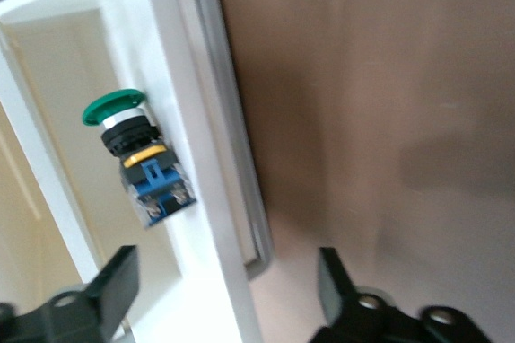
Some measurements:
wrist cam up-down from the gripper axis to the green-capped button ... Up: 8.1 cm
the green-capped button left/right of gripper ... Left
